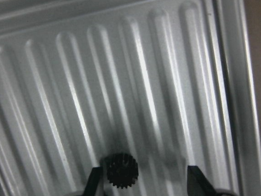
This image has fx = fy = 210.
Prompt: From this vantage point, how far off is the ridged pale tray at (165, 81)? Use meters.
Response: 0.143 meters.

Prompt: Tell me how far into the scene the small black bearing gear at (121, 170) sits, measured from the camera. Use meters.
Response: 0.145 meters.

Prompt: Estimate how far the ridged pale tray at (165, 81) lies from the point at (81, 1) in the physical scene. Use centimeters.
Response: 7.3 centimeters.

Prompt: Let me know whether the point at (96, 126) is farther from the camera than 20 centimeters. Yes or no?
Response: No.

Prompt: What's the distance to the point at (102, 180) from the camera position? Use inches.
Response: 5.7 inches.

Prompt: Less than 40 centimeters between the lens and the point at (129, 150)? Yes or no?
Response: Yes.

